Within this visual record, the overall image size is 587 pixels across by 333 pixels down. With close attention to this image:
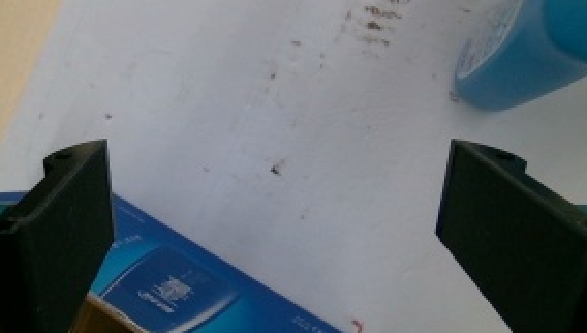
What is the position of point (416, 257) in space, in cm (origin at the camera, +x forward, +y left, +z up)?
(35.3, -9.1, -6.8)

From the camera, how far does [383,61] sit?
0.354 metres

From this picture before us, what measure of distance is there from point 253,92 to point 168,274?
162 mm

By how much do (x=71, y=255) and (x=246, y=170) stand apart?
0.938 ft

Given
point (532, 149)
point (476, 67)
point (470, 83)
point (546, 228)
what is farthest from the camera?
point (532, 149)

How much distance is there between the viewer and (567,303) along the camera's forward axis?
7.5cm

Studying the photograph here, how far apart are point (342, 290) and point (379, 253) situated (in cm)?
4.1

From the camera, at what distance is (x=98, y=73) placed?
38.1 centimetres

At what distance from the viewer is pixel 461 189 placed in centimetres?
10.9

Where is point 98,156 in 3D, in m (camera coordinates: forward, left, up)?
(0.096, 0.044, 0.002)

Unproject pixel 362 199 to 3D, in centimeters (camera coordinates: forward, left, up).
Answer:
(35.7, -5.2, -2.5)

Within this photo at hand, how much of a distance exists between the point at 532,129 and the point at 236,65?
226 mm

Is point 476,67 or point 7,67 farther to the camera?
point 7,67

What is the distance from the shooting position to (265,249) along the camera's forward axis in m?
0.365

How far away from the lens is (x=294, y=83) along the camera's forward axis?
36.2 centimetres

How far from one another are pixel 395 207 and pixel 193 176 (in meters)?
0.164

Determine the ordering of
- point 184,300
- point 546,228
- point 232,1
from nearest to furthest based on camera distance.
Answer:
point 546,228 → point 184,300 → point 232,1

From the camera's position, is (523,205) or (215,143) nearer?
(523,205)

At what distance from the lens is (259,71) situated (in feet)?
1.197

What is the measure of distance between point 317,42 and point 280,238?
0.159 meters

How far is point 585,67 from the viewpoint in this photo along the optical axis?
0.210m

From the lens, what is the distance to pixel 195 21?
0.371 m
